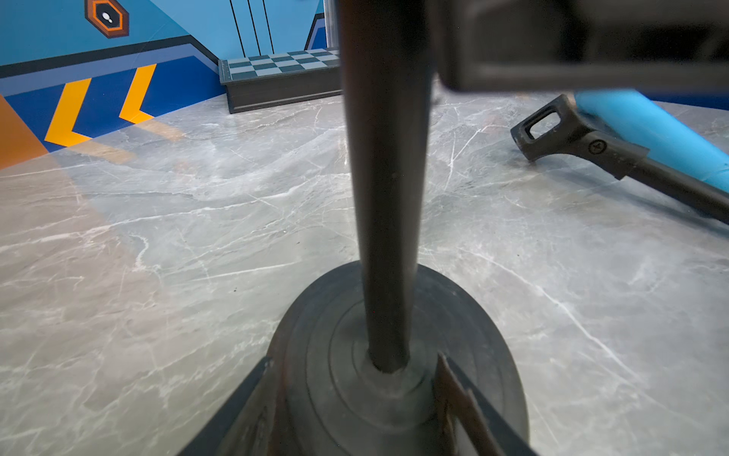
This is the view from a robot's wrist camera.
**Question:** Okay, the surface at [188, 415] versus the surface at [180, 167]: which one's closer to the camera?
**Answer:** The surface at [188, 415]

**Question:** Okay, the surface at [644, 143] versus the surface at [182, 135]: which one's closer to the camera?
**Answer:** The surface at [644, 143]

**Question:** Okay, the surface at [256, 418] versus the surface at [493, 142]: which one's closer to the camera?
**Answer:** The surface at [256, 418]

